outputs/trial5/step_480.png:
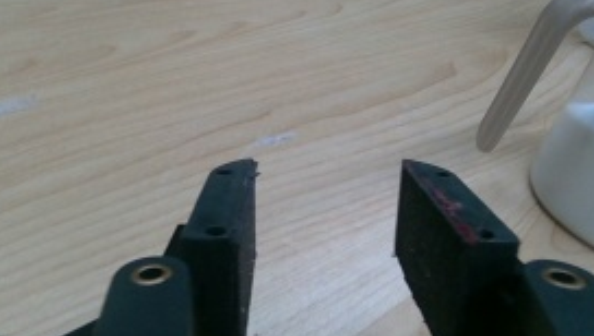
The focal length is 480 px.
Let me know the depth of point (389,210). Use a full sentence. Looking through the camera, point (389,210) is about 0.198 metres away.
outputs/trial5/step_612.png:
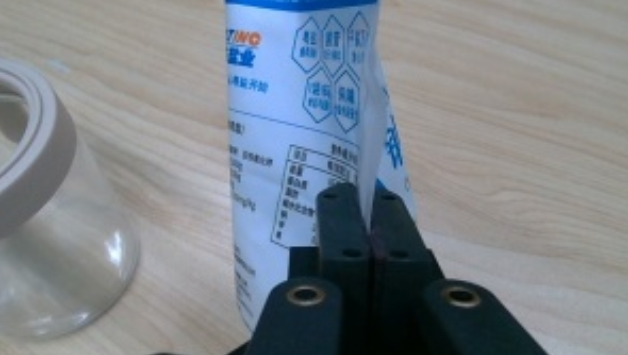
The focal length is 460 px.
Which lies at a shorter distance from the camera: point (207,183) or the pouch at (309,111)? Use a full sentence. Of point (207,183) and the pouch at (309,111), the shallower in depth is the pouch at (309,111).
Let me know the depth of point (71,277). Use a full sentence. Relative to the camera, point (71,277) sits at a depth of 0.180 metres.
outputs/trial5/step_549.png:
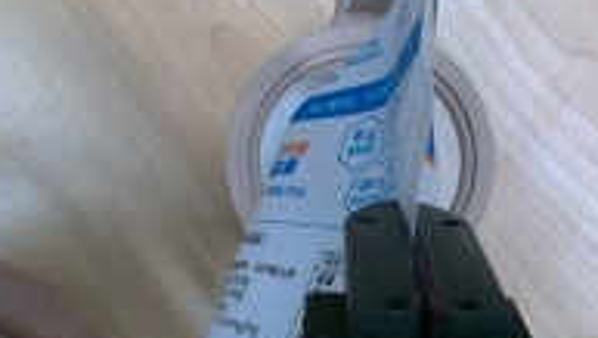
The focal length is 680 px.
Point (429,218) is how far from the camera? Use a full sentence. The distance from the camera to point (429,218) is 0.120 metres.
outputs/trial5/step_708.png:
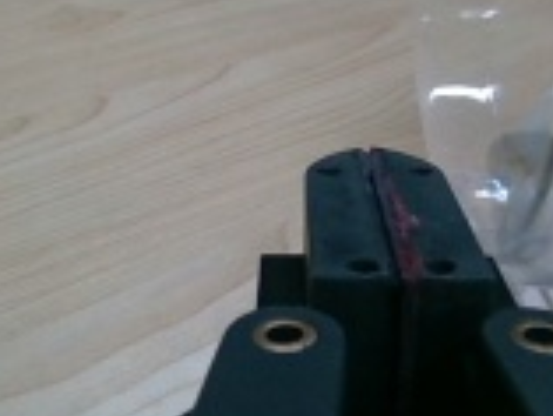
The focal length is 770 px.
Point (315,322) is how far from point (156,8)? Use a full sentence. The Euclidean distance from point (156,8) to point (315,322) measures 0.329 metres.
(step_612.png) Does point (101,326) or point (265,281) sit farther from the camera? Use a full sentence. Comparing point (265,281) and point (101,326), the more distant object is point (101,326).
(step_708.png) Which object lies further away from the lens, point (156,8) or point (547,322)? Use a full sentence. Comparing point (156,8) with point (547,322), the object at greater depth is point (156,8).
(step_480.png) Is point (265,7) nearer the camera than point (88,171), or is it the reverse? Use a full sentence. Between point (265,7) and point (88,171), the lens is nearest to point (88,171).
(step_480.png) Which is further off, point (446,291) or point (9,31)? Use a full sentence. Of the two, point (446,291) and point (9,31), the farther is point (9,31).
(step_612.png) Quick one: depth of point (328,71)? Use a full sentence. Point (328,71) lies at roughly 0.120 metres from the camera.
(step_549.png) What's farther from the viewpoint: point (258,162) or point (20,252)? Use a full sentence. Measured from the camera, the farther of point (258,162) and point (20,252) is point (20,252).
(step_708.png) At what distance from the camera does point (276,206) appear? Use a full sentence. From where the picture was taken, point (276,206) is about 0.278 metres away.
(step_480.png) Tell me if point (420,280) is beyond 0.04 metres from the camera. Yes.
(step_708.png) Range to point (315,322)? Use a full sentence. The camera's distance to point (315,322) comes out to 0.074 metres.
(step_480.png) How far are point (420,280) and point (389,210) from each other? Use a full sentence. Point (420,280) and point (389,210) are 0.106 metres apart.
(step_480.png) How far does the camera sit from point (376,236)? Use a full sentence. Point (376,236) is at a depth of 0.186 metres.
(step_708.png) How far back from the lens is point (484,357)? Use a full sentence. Point (484,357) appears at a camera distance of 0.072 metres.
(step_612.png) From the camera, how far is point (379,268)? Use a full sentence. Point (379,268) is at a depth of 0.079 metres.
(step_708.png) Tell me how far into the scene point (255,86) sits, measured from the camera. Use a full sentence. From the lens, point (255,86) is about 0.339 metres away.
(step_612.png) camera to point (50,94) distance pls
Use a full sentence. From where the picture was taken, point (50,94) is about 0.164 metres away.
